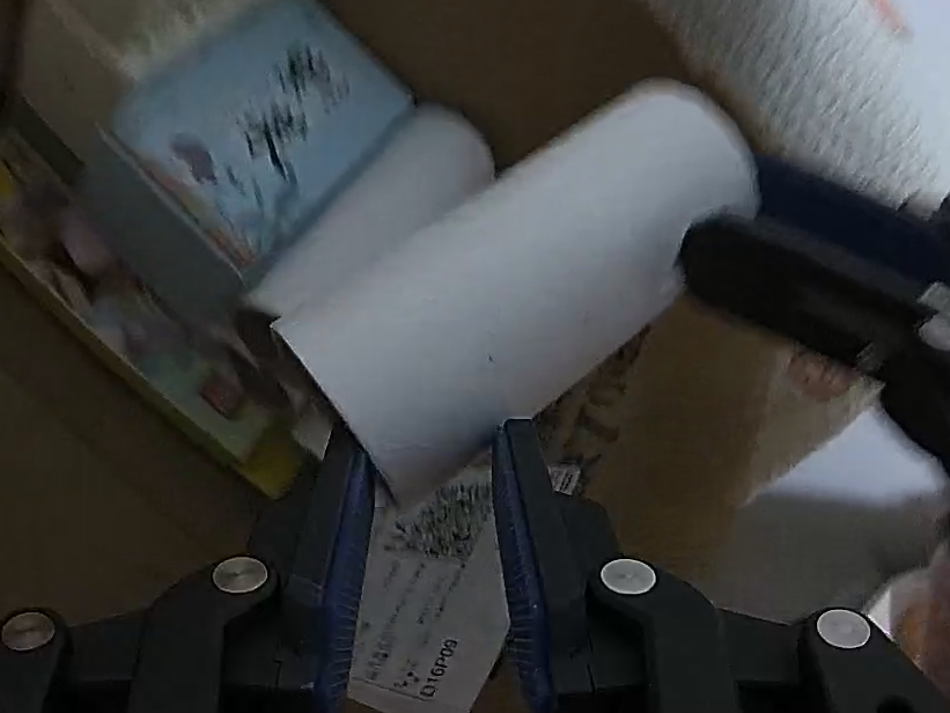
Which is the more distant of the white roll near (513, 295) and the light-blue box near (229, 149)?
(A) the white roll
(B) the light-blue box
(B) the light-blue box
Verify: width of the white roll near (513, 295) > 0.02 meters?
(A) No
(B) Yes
(B) Yes
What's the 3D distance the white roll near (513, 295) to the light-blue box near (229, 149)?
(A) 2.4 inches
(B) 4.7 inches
(B) 4.7 inches
